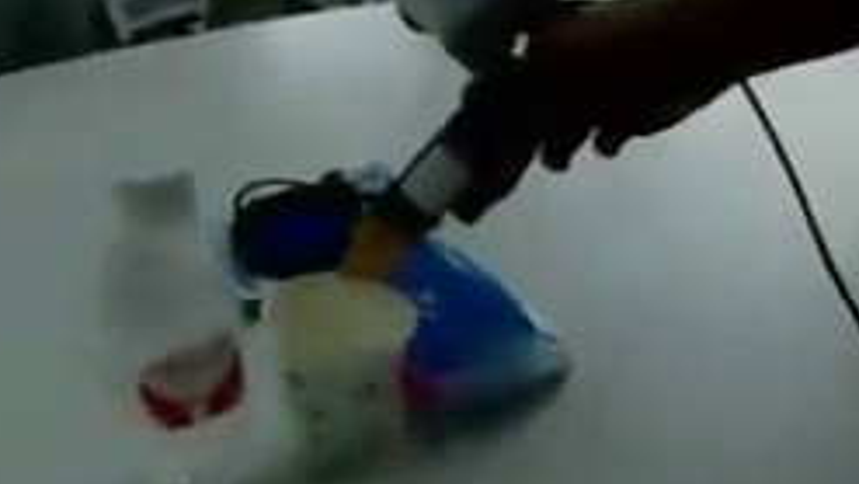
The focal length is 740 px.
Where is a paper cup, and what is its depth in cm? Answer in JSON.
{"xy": [339, 332], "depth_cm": 35.0}
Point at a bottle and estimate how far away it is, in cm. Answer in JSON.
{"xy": [168, 290], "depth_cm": 29.7}
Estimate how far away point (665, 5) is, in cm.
27.8
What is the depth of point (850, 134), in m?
0.699
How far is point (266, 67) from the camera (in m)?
0.920
